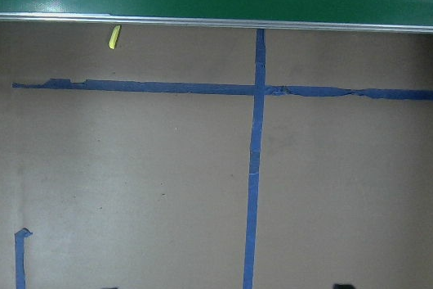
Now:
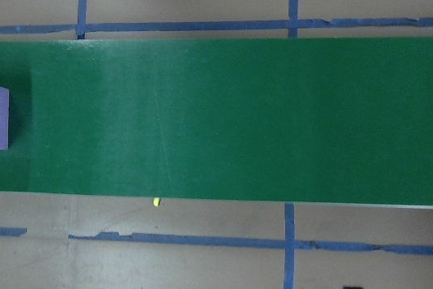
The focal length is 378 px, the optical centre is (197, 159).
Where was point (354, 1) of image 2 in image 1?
out of view
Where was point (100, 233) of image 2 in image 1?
[49, 81]
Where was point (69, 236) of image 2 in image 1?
[13, 84]
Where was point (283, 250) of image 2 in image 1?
[252, 97]
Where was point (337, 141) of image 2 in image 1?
out of view
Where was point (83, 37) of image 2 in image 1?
out of view
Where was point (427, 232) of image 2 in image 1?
[404, 75]
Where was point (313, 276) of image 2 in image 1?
[283, 123]
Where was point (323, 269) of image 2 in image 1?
[294, 116]
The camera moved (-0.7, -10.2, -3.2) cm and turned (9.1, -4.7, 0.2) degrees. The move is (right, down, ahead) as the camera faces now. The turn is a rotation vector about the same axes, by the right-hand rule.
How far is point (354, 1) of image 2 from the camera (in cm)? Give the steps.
Match in image 1: out of view, so can't triangulate
Depth: about 41.0 cm
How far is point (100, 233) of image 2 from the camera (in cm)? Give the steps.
Match in image 1: (49, 81)
Lens distortion: small
Without the rotation = (49, 81) rotated by (-9.1, 4.7, -0.2) degrees = (86, 144)
Shift in y = 144 - 233 = -89 px
Pixels from centre = 144 - 159 = -15 px
Depth = (focal length * move down - pixels from centre * move ahead) / shift = (378 * (-10.2) - (-15) * (-3.2)) / (-89) = (-3855.6 - 48) / (-89) = -3903.6 / (-89) = 43.9 cm
